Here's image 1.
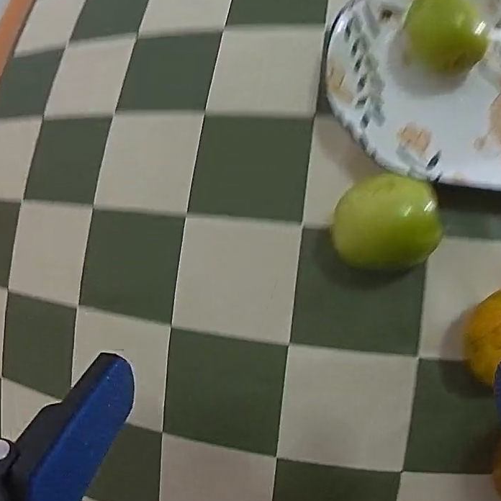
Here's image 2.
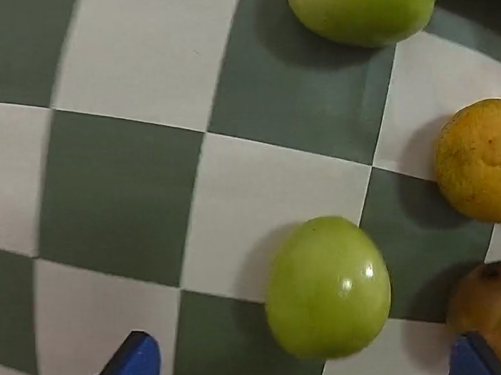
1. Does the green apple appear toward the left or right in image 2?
right
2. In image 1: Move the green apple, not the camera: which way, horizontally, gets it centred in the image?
left
